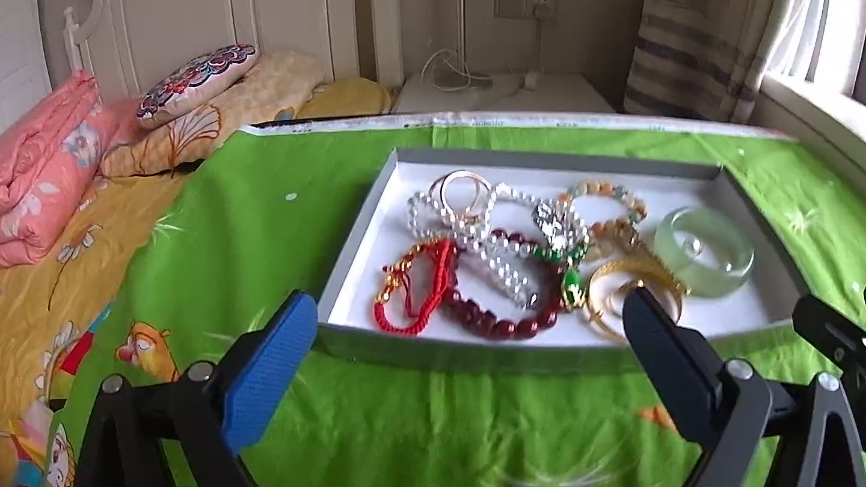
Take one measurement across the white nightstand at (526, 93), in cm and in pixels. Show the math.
True span: about 50.7 cm
Edges: (400, 93), (597, 93)
Apparent span = 597 - 400 = 197 px
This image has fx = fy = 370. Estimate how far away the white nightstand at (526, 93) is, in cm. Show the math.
Distance from the camera = focal length * true span / apparent span = 370 * 50.7 / 197 = 95.2 cm
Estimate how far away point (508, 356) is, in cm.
15.1
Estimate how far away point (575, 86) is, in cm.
94.1
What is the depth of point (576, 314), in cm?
19.1
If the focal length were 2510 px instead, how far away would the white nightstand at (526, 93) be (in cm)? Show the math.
Distance from the camera = focal length * true span / apparent span = 2510 * 50.7 / 197 = 646.0 cm
